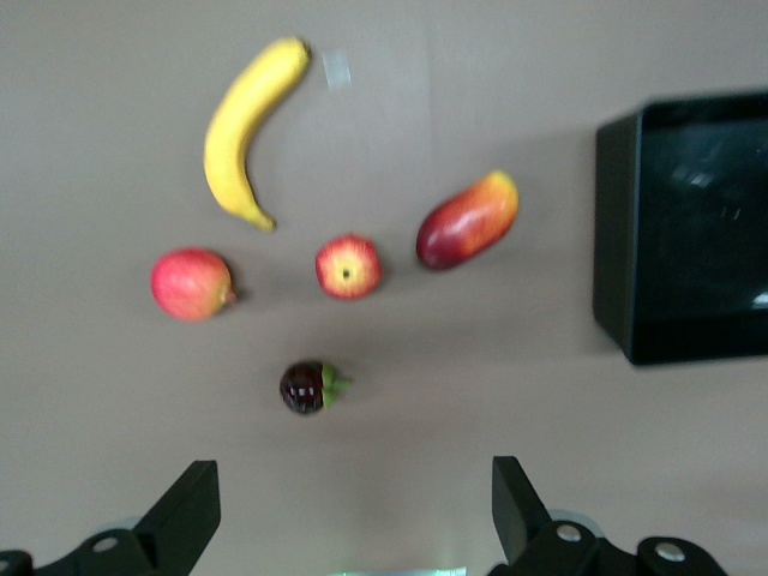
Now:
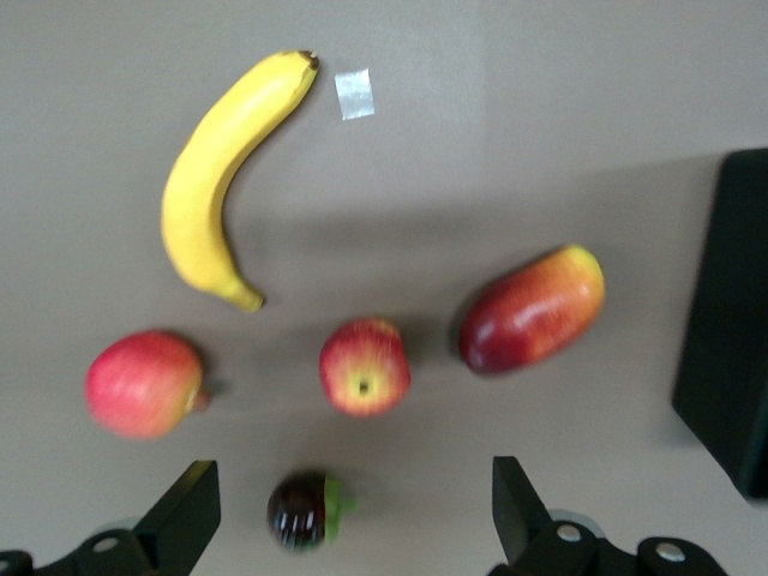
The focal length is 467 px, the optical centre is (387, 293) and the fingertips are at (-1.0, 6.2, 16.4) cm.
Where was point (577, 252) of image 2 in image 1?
[498, 175]
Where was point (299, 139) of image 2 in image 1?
[299, 104]
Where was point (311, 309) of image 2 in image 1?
[310, 230]
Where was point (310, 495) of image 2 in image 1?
[311, 374]
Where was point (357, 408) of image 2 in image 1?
[342, 289]
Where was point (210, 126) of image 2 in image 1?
[235, 92]
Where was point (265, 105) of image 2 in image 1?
[274, 76]
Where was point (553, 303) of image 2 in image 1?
[480, 211]
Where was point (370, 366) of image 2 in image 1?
[350, 259]
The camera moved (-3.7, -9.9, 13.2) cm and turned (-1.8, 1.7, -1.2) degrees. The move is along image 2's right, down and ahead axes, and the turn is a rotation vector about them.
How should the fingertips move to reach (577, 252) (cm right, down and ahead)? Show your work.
In image 1: (498, 175)
Lens distortion: small
Corrected for the turn = (498, 175) rotated by (1.8, -1.7, 1.2) degrees = (487, 162)
Disparity in x = 487 - 577 = -90 px
Pixels from centre = 487 - 387 = 100 px
Depth = (focal length * move right - pixels from centre * move ahead) / disparity = (467 * (-3.7) - 100 * 13.2) / (-90) = (-1727.9 - 1320) / (-90) = -3047.9 / (-90) = 33.9 cm
Right of the camera = (x - centre x) * depth / focal length = (577 - 387) * 33.9 / 467 = 13.8 cm
Down from the camera = (y - centre y) * depth / focal length = (252 - 293) * 33.9 / 467 = -3.0 cm
From the fingertips = (right, down, depth) - fingertips = (13.8, -3.0, 33.9) - (-1.0, 6.2, 16.4) = (14.8, -9.2, 17.5) cm
Would closing now pinch that exact spot? no
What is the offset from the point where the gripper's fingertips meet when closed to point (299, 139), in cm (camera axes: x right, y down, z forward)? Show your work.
In image 1: (299, 104)
Lens distortion: small
Corrected for the turn = (299, 104) rotated by (1.8, -1.7, 1.2) degrees = (287, 84)
Disparity in y = 84 - 139 = -55 px
Pixels from centre = 84 - 293 = -209 px
Depth = (focal length * move down - pixels from centre * move ahead) / disparity = (467 * (-9.9) - (-209) * 13.2) / (-55) = (-4623.3 - (-2758.8)) / (-55) = -1864.5 / (-55) = 33.9 cm
Right of the camera = (x - centre x) * depth / focal length = (299 - 387) * 33.9 / 467 = -6.4 cm
Down from the camera = (y - centre y) * depth / focal length = (139 - 293) * 33.9 / 467 = -11.2 cm
From the fingertips = (right, down, depth) - fingertips = (-6.4, -11.2, 33.9) - (-1.0, 6.2, 16.4) = (-5.4, -17.4, 17.5) cm
Would closing now pinch that exact spot? no
